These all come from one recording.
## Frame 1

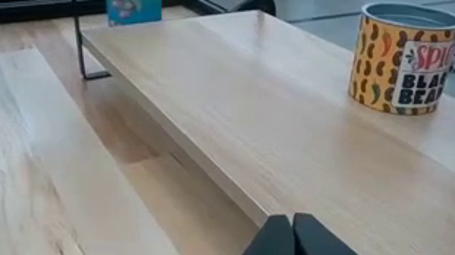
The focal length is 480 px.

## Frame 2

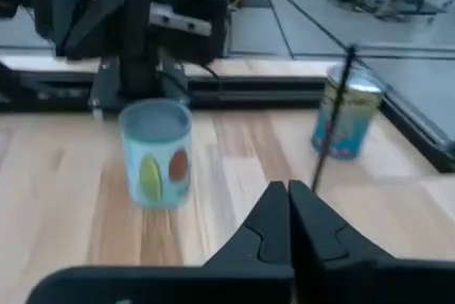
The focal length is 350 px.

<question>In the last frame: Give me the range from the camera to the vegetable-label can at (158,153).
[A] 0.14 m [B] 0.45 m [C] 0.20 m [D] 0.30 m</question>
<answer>D</answer>
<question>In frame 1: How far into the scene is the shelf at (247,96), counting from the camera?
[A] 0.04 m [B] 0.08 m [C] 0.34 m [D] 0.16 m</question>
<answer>C</answer>
